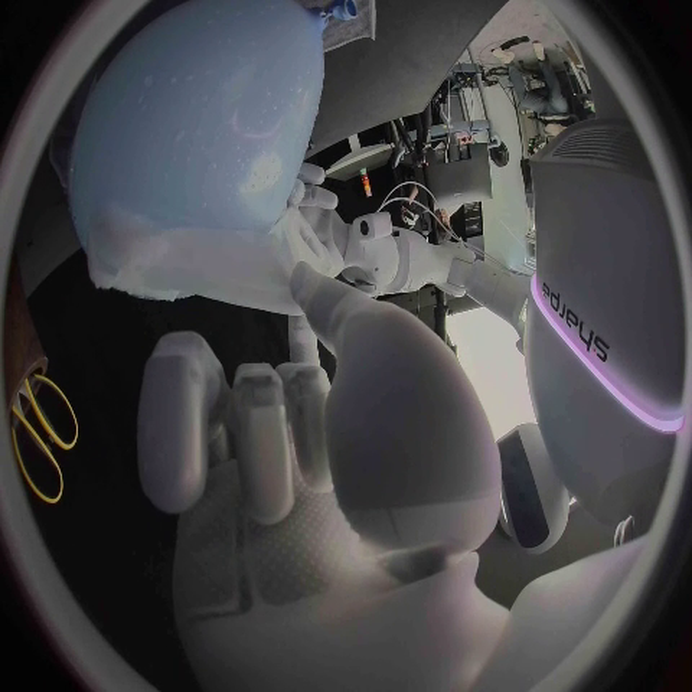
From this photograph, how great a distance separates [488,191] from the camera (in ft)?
3.014

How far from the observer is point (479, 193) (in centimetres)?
94.8

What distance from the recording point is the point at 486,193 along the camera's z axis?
93.0 centimetres

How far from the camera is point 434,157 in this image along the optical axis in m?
0.930

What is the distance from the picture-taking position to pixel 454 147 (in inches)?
33.60

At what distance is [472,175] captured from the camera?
0.909 meters

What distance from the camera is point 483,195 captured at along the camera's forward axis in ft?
3.091

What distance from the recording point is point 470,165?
0.883 metres

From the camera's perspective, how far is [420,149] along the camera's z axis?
52.1cm
